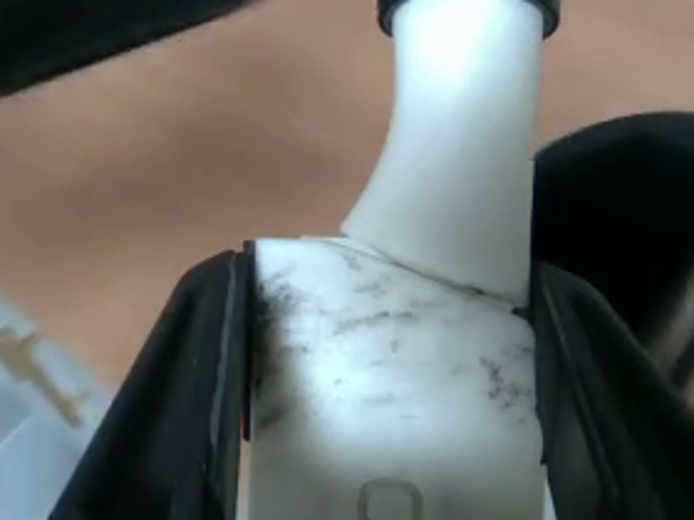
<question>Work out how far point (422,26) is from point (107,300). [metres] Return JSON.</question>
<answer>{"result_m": 0.450}</answer>
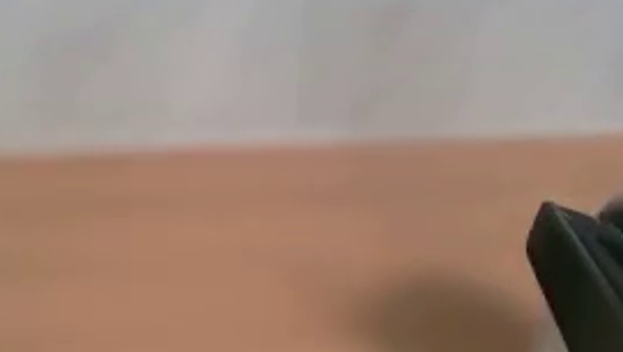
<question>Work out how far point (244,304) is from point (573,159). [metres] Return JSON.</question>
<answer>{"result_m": 0.554}</answer>
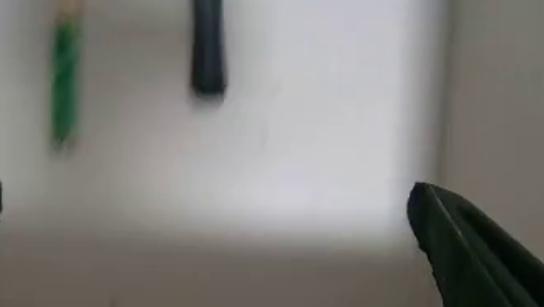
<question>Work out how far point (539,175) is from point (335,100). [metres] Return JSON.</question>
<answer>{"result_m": 0.138}</answer>
